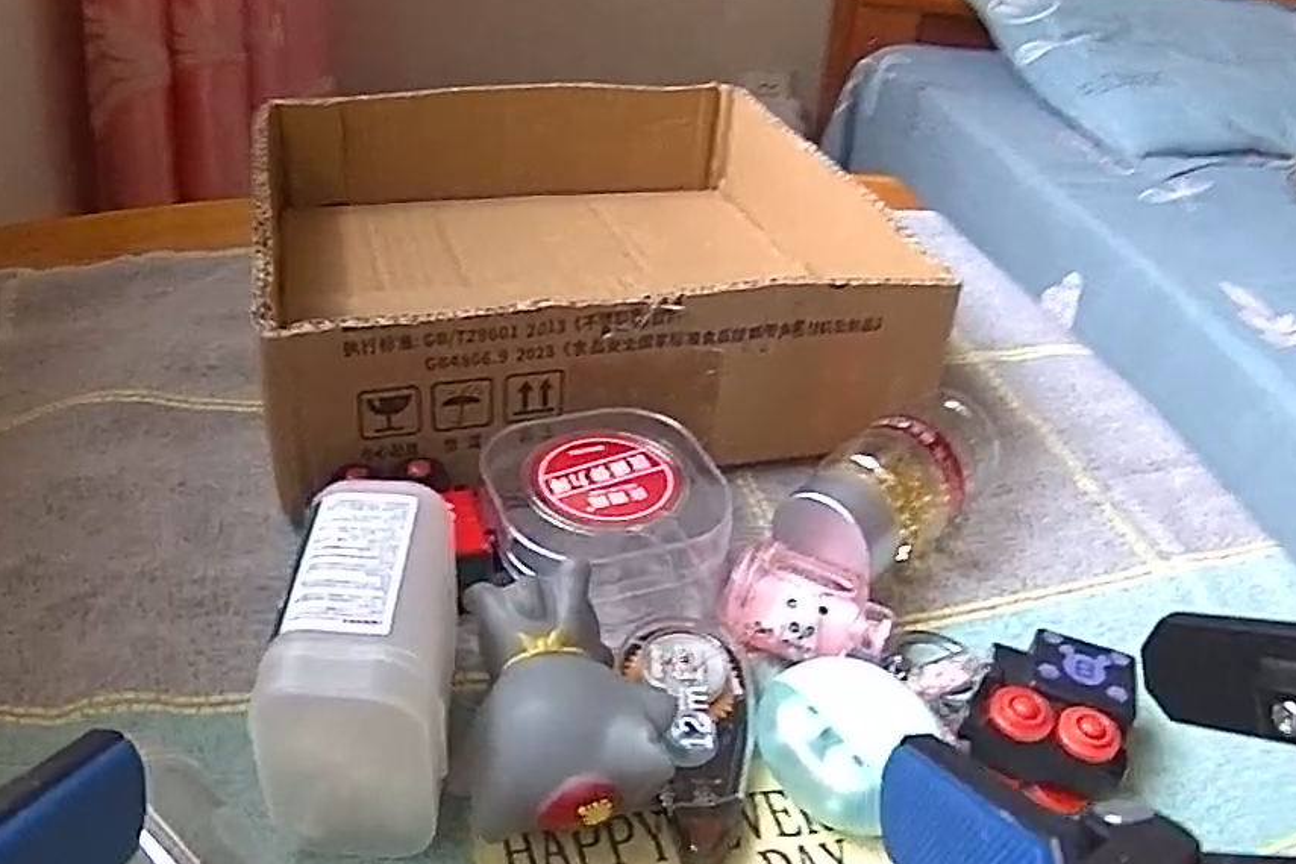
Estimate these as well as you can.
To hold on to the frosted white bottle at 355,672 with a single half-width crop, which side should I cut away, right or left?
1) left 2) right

2

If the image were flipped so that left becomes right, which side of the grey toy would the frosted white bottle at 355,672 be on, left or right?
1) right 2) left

1

